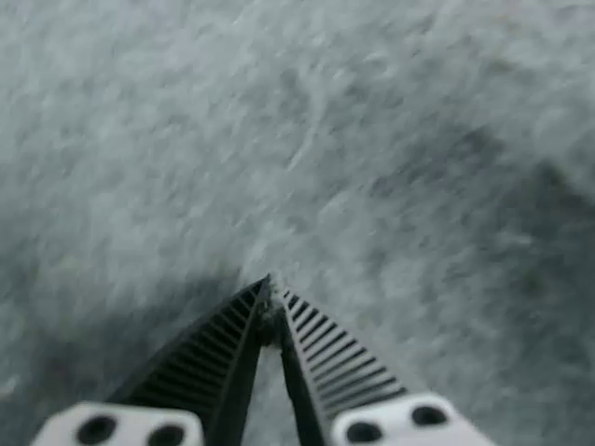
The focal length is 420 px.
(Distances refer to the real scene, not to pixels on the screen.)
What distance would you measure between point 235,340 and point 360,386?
3.4 centimetres

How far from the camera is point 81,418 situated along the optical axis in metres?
0.073

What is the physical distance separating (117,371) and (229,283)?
0.049m

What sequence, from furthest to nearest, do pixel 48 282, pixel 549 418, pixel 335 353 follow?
pixel 48 282 → pixel 549 418 → pixel 335 353

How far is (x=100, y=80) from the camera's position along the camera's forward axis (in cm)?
19.4

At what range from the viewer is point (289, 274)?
0.155 metres

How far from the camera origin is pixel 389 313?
147 mm

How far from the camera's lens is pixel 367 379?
86mm

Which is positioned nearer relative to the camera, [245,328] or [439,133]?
[245,328]

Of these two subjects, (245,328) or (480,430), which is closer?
(245,328)

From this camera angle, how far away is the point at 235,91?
18.5 centimetres

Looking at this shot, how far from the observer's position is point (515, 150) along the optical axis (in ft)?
0.528

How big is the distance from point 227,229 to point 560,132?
0.133 metres

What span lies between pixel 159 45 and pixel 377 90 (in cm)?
10.5

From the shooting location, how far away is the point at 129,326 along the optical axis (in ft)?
0.507

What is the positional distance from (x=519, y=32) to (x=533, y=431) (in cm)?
15.5

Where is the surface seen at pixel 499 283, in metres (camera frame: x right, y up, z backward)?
(0.070, -0.021, -0.146)

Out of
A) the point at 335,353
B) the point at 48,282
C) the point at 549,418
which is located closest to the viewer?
the point at 335,353

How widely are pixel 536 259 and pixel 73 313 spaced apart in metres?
0.169

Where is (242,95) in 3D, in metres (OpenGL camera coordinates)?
(-0.024, 0.056, -0.184)

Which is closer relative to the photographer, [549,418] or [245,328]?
[245,328]

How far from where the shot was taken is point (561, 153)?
15.9 centimetres

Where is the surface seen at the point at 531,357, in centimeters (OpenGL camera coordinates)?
(7.6, -4.4, -13.7)
